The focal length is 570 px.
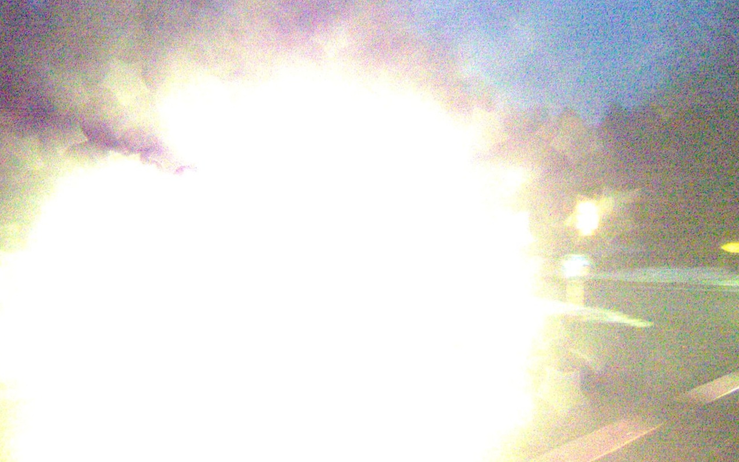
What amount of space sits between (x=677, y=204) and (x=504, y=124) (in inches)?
1019

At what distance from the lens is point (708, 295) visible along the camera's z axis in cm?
1862

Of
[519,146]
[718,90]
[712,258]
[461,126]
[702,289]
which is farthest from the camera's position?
[519,146]

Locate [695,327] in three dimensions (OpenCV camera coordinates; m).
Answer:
(5.68, 1.65, 10.97)

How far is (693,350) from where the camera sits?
854 centimetres

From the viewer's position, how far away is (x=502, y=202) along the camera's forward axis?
57803 mm

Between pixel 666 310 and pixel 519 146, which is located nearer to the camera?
pixel 666 310

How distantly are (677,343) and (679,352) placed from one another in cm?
58

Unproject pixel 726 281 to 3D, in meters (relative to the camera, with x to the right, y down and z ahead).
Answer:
(12.79, 1.77, 22.72)

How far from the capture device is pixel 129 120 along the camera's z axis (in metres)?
19.5

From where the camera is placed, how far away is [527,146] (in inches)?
2220

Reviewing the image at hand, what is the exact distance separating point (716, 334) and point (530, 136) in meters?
55.0

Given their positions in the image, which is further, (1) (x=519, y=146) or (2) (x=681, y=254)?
(1) (x=519, y=146)

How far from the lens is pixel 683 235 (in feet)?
110

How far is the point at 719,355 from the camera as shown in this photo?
8.21 m

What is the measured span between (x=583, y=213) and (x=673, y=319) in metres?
17.2

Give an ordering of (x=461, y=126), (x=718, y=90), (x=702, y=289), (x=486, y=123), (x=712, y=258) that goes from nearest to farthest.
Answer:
(x=702, y=289) < (x=712, y=258) < (x=718, y=90) < (x=461, y=126) < (x=486, y=123)

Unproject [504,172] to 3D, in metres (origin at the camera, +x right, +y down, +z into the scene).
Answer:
(11.93, -5.14, 54.33)

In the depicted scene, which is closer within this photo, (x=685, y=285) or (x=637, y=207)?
(x=685, y=285)

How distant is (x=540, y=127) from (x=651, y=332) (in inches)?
2165

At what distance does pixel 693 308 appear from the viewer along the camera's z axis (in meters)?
14.6

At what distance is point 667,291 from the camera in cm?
2006

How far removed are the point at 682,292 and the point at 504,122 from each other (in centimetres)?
3867
